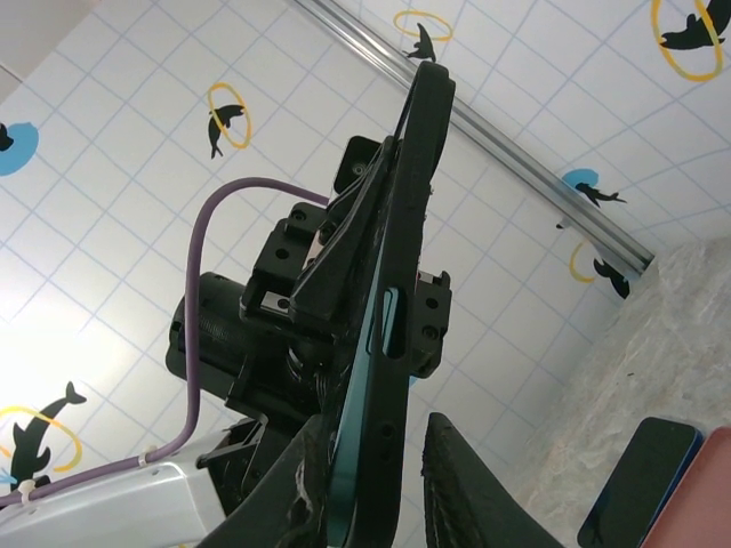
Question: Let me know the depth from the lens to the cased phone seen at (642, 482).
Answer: 40.7 cm

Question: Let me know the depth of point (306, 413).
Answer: 28.5 cm

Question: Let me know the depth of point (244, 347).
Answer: 27.7 cm

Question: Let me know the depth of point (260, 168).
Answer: 71.4 cm

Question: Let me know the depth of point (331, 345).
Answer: 21.5 cm

